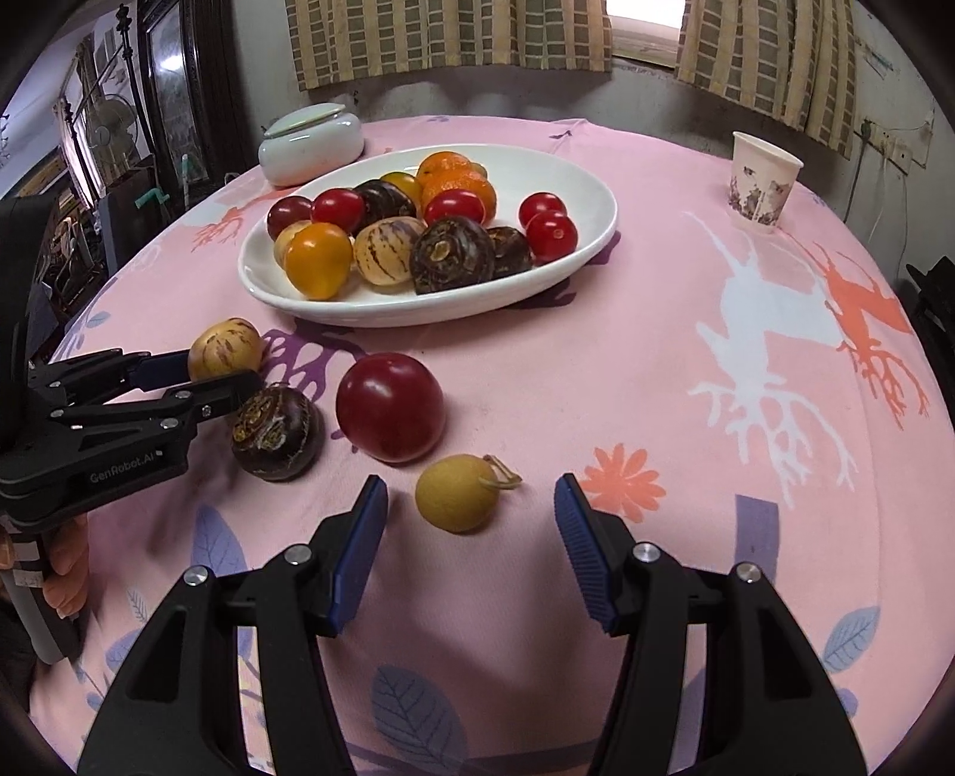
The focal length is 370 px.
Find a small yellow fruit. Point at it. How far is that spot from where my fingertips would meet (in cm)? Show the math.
Where the fingertips would meet: pixel (476, 491), depth ≈ 12.9 cm
Small yellow fruit: pixel (456, 492), depth ≈ 11.1 cm
Forward = object depth - fingertip depth = 11.1 - 12.9 = -1.8 cm
Right of the fingertips ≈ -0.6 cm
Down from the fingertips ≈ -0.5 cm
Straight-line distance = √(forward² + right² + down²) = √((-1.8)² + (-0.6)² + (-0.5)²) = 2.0 cm
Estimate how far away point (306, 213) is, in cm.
21.3
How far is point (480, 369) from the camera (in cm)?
16.3
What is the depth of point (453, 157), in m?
0.228
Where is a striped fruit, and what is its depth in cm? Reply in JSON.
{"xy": [223, 350], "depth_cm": 14.7}
